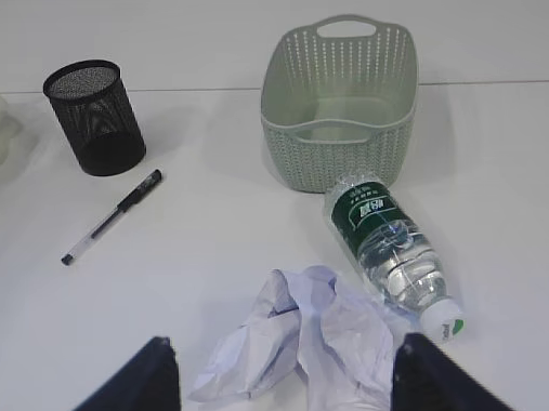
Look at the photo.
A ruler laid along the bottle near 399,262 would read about 0.168 m.
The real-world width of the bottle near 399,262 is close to 0.058 m.
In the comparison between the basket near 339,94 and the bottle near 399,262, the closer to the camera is the bottle.
